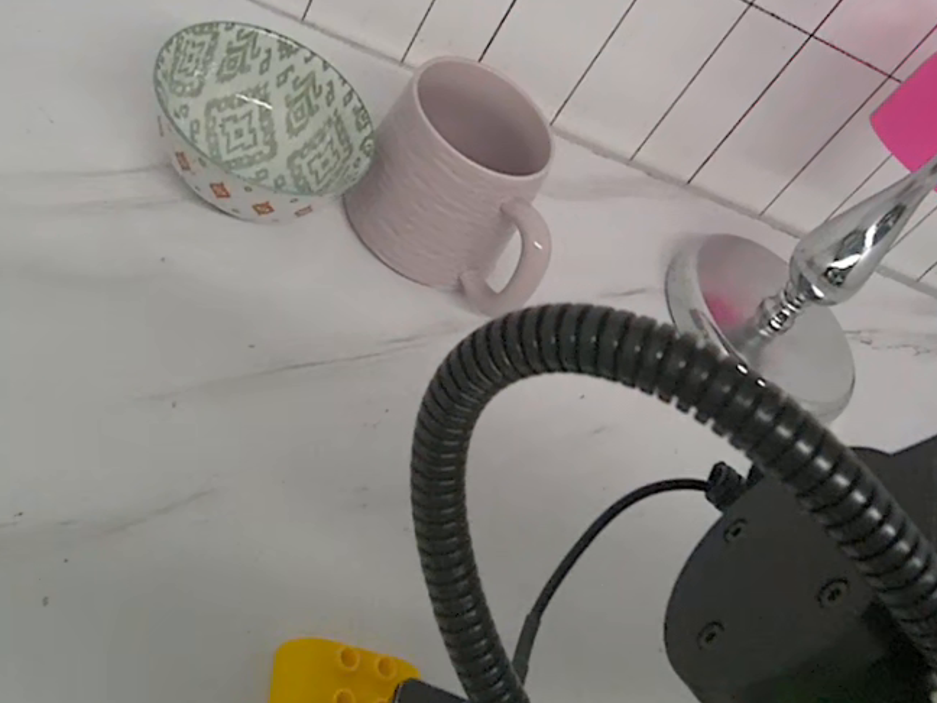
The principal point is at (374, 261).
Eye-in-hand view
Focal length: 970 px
Question: What is the camera-relative position of the lilac mug, in inches, with the axes x right, y down, z forward?
Answer: (0.3, -1.5, 20.0)

